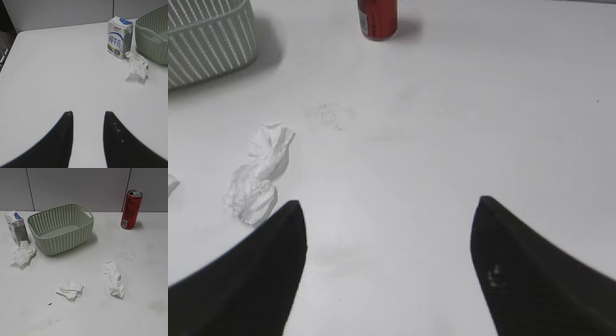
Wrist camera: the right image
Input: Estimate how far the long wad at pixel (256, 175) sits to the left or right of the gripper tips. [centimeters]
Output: Looks like 14.5 cm left.
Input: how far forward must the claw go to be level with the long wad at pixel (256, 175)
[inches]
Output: Around 9.6 in forward.
